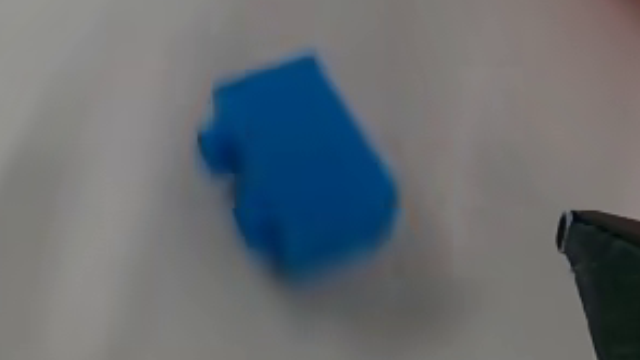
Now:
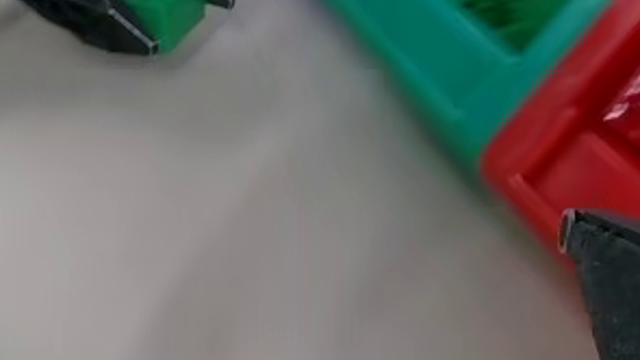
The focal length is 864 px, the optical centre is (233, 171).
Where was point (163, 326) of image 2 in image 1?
[85, 11]
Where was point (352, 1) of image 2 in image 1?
out of view
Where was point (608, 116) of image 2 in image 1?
out of view
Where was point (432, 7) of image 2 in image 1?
out of view
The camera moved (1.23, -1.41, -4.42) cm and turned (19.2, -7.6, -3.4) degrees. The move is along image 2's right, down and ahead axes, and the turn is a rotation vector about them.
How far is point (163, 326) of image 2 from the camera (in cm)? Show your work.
Match in image 1: (85, 11)
Lens distortion: small
With the camera's turn undone = (85, 11) rotated by (-19.2, 7.6, 3.4) degrees = (204, 299)
Shift in x = 204 - 163 = 41 px
Pixels from centre = 204 - 233 = -29 px
Depth = (focal length · move right - pixels from centre · move ahead) / shift = (864 · 1.23 - (-29) · (-4.42)) / 41 = (1062.72 - 128.18) / 41 = 934.54 / 41 = 22.8 cm
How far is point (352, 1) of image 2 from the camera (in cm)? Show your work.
Match in image 1: out of view, so can't triangulate
Depth ≈ 29.1 cm
